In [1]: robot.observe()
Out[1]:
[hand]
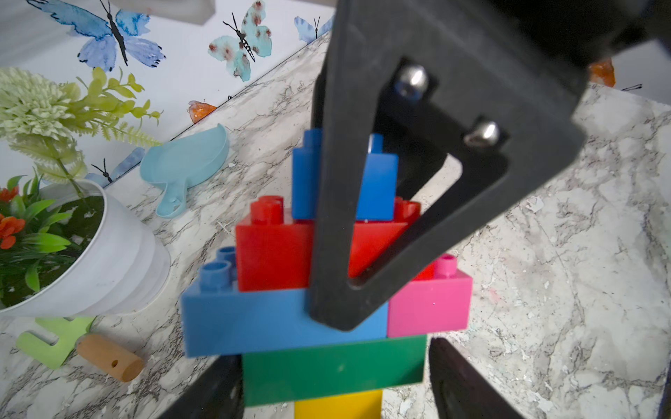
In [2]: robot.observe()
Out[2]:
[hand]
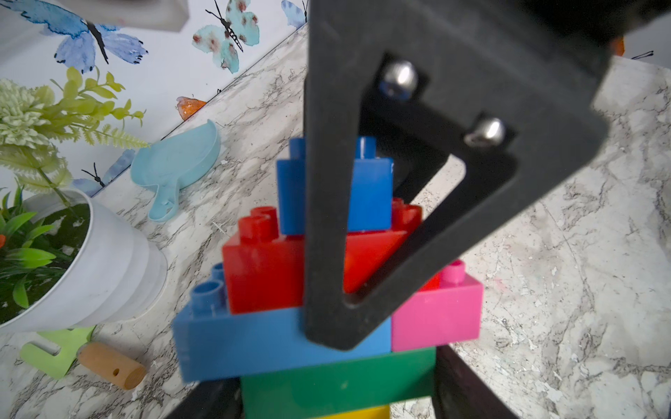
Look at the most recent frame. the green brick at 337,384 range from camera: 7 cm
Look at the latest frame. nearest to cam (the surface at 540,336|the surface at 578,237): the surface at 540,336
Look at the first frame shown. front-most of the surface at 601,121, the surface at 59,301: the surface at 59,301
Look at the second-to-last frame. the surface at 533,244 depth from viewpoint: 29 cm
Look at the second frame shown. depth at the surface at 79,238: 23 cm
